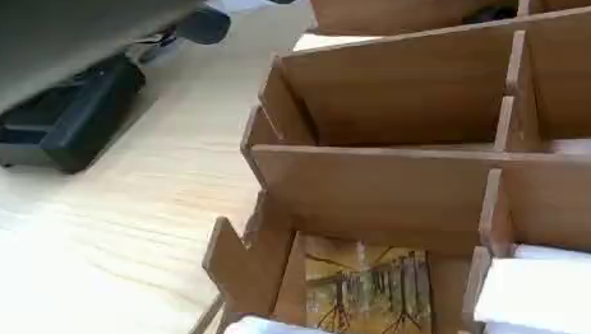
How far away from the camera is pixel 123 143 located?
541 millimetres

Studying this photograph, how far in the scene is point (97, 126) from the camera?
1.755 ft

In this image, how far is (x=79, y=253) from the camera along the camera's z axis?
1.379 ft

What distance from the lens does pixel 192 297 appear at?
0.331 metres

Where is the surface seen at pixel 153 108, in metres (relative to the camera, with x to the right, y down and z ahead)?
(-0.147, -0.060, 0.578)

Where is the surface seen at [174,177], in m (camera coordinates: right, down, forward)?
(-0.099, 0.009, 0.453)

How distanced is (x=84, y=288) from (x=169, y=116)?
8.48 inches

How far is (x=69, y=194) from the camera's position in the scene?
1.651 ft

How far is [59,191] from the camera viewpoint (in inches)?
20.24

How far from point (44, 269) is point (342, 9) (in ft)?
1.004

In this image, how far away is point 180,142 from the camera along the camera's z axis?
0.497 m

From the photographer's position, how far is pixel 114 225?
1.423 feet

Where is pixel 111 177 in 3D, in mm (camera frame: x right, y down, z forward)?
(-164, 10, 496)

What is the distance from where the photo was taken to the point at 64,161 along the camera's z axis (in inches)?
20.35
